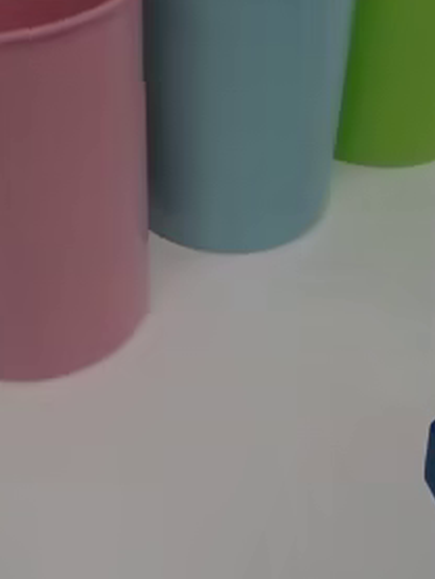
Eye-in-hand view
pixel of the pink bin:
(13, 143)
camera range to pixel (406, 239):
59.6 cm
